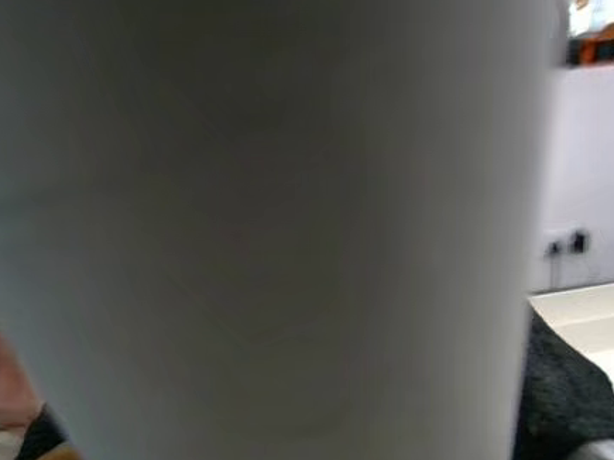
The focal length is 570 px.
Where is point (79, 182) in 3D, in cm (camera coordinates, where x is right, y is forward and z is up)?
(-1.9, 4.7, 0.4)

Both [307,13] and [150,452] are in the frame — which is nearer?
[307,13]

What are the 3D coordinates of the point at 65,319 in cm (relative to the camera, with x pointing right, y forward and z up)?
(-2.4, 5.5, -0.9)

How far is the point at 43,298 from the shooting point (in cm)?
5.5

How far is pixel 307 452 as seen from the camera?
0.197 ft

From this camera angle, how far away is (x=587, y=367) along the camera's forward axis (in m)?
0.078

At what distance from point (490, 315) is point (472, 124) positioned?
2.1cm

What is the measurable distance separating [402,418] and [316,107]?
34mm

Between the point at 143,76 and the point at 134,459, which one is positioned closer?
the point at 143,76

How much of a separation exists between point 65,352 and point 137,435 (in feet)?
0.041

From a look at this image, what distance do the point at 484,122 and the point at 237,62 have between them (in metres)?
0.022

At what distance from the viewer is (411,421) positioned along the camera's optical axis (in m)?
0.060

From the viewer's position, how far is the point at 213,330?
5.3 centimetres

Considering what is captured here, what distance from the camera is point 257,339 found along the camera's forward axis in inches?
2.10

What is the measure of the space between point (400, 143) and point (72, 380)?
4.3 cm

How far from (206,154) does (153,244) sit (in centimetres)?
1.0

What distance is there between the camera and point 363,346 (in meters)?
0.055

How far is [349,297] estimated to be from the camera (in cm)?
5.2

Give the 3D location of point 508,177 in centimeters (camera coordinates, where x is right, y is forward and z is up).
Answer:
(1.8, 5.4, 0.5)

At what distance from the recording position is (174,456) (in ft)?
0.203
